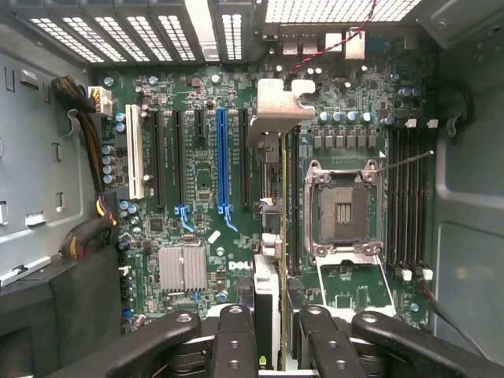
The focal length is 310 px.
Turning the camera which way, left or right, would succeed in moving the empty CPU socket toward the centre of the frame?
right
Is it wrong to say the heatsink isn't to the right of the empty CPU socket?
no
